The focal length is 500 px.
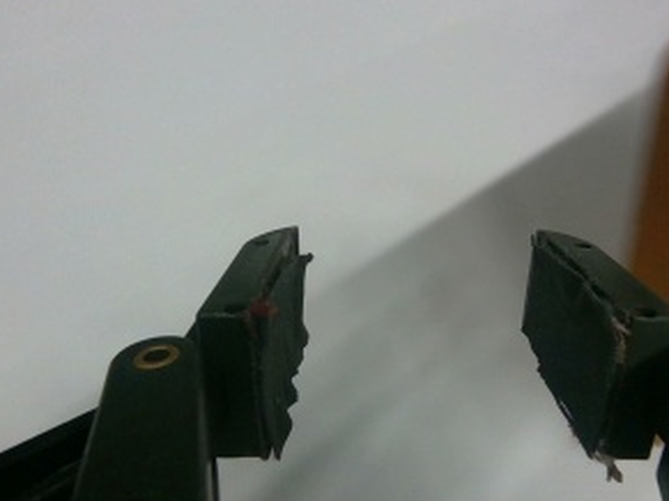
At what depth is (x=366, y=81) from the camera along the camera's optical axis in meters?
0.239

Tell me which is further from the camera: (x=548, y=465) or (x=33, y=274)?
(x=33, y=274)

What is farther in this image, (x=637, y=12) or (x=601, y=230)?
(x=637, y=12)

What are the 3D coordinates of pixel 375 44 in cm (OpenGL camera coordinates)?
(2.2, 10.6, -25.5)

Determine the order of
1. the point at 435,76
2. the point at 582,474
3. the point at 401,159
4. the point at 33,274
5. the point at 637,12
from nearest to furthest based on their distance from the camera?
the point at 582,474 → the point at 33,274 → the point at 401,159 → the point at 435,76 → the point at 637,12

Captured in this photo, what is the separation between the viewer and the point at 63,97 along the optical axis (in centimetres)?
22.7

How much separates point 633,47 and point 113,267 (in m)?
0.284

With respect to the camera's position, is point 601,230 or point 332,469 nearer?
point 332,469

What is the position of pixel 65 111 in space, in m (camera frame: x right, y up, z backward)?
(-0.116, 0.060, -0.222)

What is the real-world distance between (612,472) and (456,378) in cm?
5.4

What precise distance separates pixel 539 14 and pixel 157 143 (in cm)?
22.1

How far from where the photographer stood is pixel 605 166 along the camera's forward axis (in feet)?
0.704

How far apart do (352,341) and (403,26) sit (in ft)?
0.597

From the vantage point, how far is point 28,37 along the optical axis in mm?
249

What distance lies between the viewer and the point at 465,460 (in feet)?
0.482

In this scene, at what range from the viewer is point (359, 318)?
17.2 centimetres

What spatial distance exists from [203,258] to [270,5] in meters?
0.160

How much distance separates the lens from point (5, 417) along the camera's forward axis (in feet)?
0.505

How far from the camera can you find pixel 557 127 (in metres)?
0.227

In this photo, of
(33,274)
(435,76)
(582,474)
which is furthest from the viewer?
(435,76)

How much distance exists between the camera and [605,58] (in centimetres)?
25.8

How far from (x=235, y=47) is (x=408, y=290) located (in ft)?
0.509

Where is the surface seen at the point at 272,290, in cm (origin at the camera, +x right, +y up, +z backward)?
(-1.0, -0.7, -8.2)
